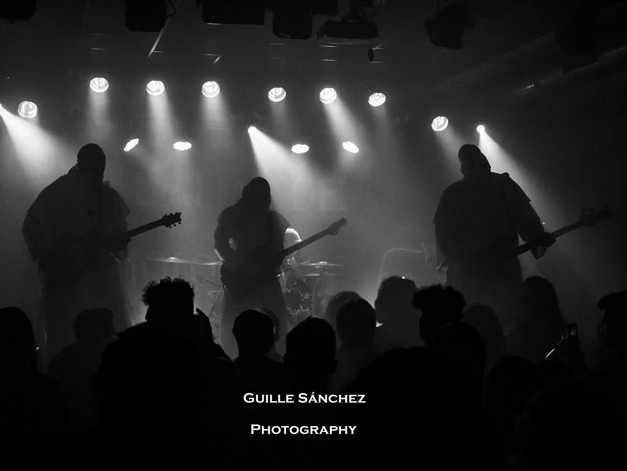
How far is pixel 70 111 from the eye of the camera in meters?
10.6

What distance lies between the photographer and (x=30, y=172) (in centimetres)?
1052

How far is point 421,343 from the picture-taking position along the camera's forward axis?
4.77m

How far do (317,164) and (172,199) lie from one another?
2.87 metres

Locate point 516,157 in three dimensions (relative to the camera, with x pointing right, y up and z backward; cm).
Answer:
(328, 126, -1068)

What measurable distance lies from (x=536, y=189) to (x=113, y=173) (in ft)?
23.8

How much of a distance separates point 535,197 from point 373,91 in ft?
11.0

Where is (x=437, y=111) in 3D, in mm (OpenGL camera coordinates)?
(2129, 2128, -11287)

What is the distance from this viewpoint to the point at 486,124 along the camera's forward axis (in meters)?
11.0

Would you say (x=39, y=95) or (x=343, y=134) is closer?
(x=39, y=95)

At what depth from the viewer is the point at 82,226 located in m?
5.51

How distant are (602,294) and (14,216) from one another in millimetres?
8980

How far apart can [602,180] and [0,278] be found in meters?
9.24

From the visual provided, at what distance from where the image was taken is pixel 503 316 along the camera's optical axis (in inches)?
223

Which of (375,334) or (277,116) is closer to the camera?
(375,334)

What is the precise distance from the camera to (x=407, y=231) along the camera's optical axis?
12953mm

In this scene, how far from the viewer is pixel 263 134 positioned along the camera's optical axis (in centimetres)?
1222

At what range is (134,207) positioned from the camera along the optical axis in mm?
12043

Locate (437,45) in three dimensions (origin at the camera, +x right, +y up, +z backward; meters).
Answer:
(1.28, 1.95, -6.78)

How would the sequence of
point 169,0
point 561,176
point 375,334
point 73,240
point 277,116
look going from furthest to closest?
1. point 277,116
2. point 561,176
3. point 169,0
4. point 73,240
5. point 375,334

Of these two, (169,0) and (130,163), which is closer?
(169,0)

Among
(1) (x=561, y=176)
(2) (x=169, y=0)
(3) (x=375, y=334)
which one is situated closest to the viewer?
(3) (x=375, y=334)

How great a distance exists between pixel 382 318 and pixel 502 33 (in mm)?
5779
